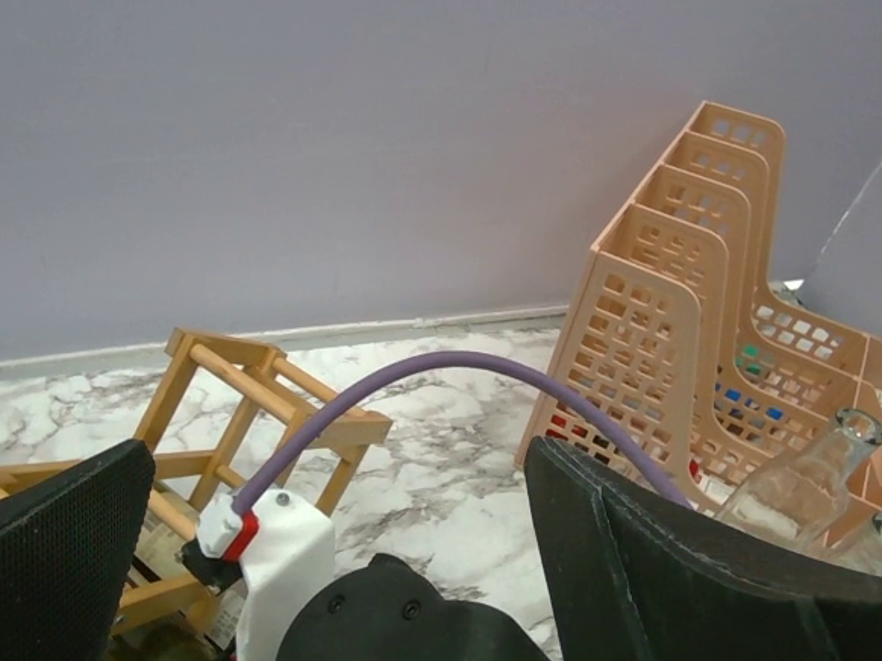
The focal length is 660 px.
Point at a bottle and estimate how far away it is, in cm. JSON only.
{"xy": [790, 501], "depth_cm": 43.7}
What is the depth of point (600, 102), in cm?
66.4
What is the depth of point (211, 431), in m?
0.692
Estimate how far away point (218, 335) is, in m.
0.480
